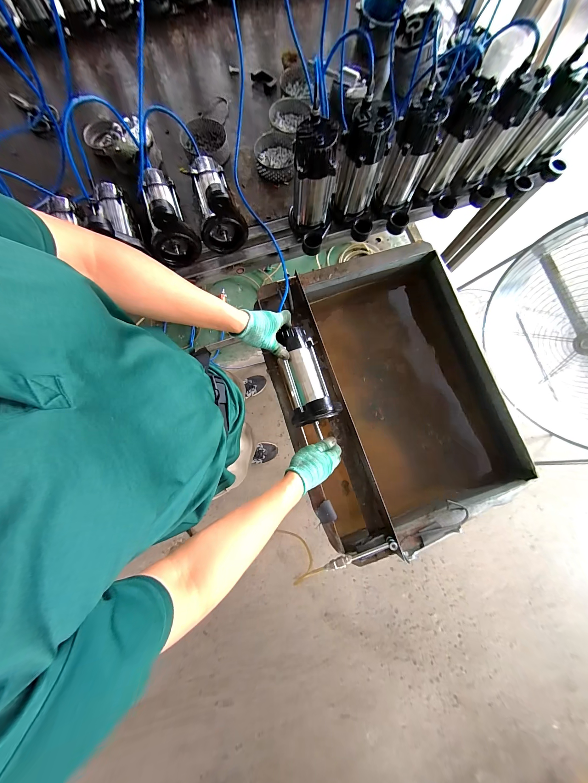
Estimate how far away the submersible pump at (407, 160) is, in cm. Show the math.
Edges: (439, 91), (380, 217)
Actual size ~ 36.0 cm
Size in pixels = sqrt((439 - 380)**2 + (217 - 91)**2) = 139 px
Focal length ~ 250 px
Depth = focal length * actual size / size in pixels = 250 * 36.0 / 139 = 64.7 cm
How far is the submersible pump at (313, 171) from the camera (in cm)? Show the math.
Edges: (315, 109), (305, 252)
Actual size ~ 35.6 cm
Size in pixels = sqrt((315 - 305)**2 + (252 - 109)**2) = 143 px
Depth = focal length * actual size / size in pixels = 250 * 35.6 / 143 = 62.2 cm
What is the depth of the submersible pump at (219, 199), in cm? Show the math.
Edges: (193, 159), (235, 252)
Actual size ~ 26.8 cm
Size in pixels = sqrt((235 - 193)**2 + (252 - 159)**2) = 102 px
Depth = focal length * actual size / size in pixels = 250 * 26.8 / 102 = 65.7 cm
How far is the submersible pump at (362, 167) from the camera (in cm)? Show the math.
Edges: (371, 95), (339, 224)
Actual size ~ 33.8 cm
Size in pixels = sqrt((371 - 339)**2 + (224 - 95)**2) = 133 px
Depth = focal length * actual size / size in pixels = 250 * 33.8 / 133 = 63.5 cm
